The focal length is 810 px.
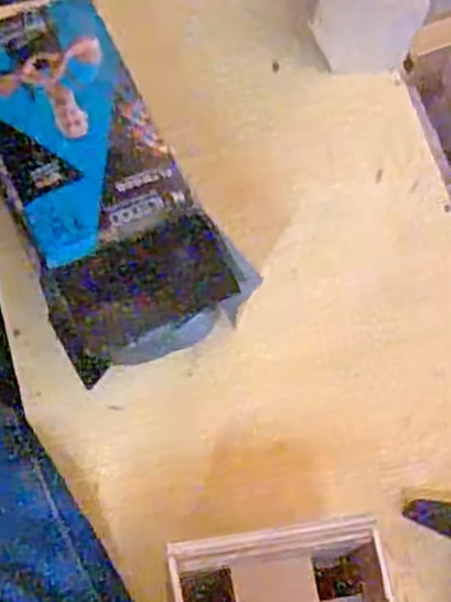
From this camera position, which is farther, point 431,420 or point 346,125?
point 346,125

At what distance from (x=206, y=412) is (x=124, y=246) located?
0.114 metres

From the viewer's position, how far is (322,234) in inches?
21.28

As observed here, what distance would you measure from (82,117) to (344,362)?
212mm

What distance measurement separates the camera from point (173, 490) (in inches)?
18.44

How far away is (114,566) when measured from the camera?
0.442 metres

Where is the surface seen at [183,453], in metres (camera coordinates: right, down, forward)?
(-0.025, 0.091, 0.478)

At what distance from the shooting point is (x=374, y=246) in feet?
1.778

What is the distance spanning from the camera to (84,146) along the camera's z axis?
0.460 meters

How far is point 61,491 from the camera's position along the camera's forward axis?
0.450 m

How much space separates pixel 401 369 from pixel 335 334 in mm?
45

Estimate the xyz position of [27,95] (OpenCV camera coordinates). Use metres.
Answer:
(-0.112, -0.115, 0.466)

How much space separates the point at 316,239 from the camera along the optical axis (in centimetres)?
53.9

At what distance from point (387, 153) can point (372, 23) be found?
0.084 m

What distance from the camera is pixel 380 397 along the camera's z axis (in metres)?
0.501

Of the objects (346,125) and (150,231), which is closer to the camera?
(150,231)

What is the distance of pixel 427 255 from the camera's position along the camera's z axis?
54.2 centimetres

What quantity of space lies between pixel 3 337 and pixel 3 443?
70mm

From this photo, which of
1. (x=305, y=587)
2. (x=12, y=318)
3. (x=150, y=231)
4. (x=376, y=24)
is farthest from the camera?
(x=376, y=24)

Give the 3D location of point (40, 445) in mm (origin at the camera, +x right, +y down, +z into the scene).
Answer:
(-108, 85, 463)

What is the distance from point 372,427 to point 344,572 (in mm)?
115

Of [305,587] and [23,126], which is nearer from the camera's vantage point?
[305,587]

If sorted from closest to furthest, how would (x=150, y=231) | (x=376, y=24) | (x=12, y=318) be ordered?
(x=150, y=231), (x=12, y=318), (x=376, y=24)
